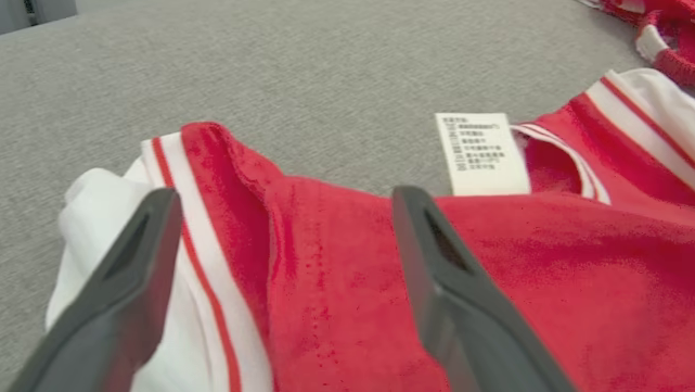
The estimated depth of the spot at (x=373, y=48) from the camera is 0.320 metres.
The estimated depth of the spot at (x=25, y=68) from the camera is 0.272 metres.
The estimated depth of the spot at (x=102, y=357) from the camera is 0.068 metres.
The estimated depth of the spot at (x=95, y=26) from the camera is 0.312 metres.
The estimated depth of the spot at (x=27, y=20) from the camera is 0.572 metres.
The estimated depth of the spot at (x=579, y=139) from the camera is 0.273 metres.
